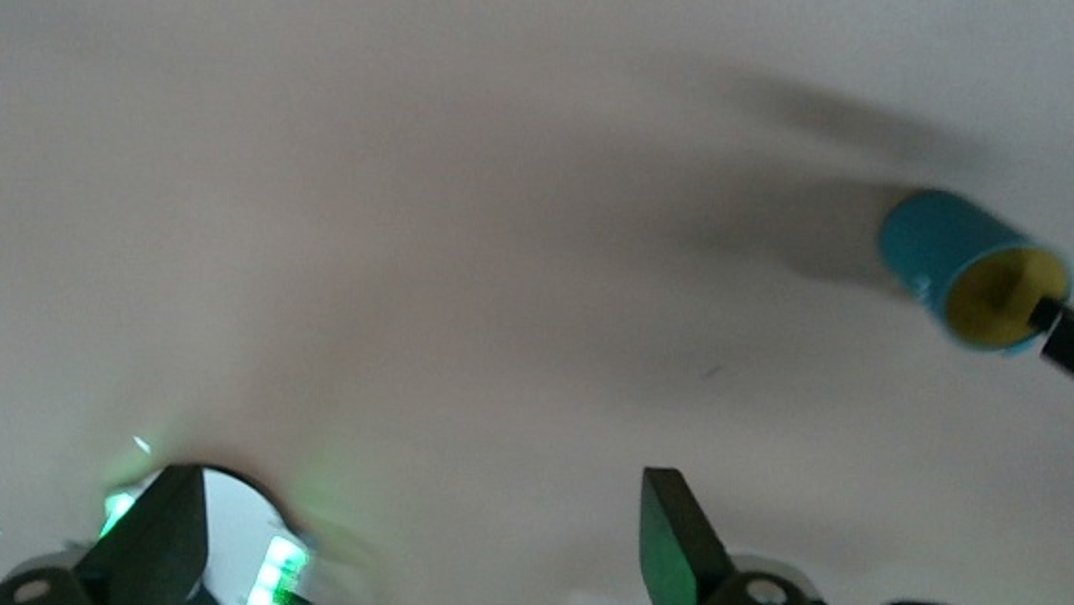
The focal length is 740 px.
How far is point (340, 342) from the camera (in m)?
0.631
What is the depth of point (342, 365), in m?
0.641
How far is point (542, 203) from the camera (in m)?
0.570
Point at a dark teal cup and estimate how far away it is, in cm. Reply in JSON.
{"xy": [966, 264], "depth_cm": 46.3}
